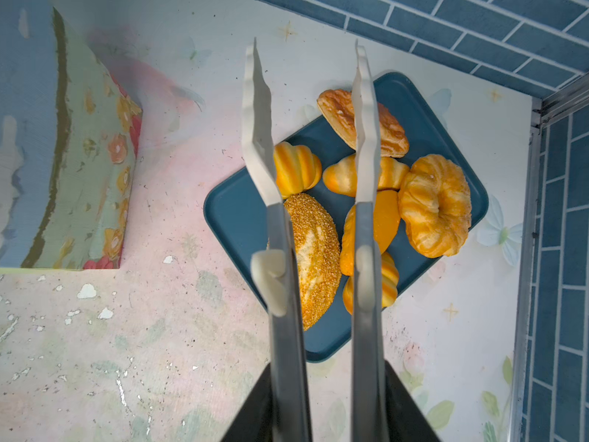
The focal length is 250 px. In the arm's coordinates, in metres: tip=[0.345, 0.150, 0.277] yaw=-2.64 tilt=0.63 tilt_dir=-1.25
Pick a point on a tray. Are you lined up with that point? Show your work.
Tray: pixel (233, 206)
Going straight down, the gripper lands at: (321, 374)
Error right in the picture ~ -0.091 m
Error up in the picture ~ 0.123 m
Picture right, in the arm's axes = (cos(yaw), sin(yaw)) = (cos(-2.64), sin(-2.64)) = (-0.877, -0.481)
Picture up, in the arm's axes = (-sin(yaw), cos(yaw)) = (0.481, -0.877)
Move = error right * picture right + error up * picture up = -0.091 * (-0.877, -0.481) + 0.123 * (0.481, -0.877) = (0.139, -0.064) m
New position = tip + move = (0.345, 0.150) + (0.139, -0.064) = (0.484, 0.086) m
Distance to move = sqrt(0.139**2 + (-0.064)**2) = 0.153 m
Lined up (within 0.02 m)? 0.153 >= 0.02, so no
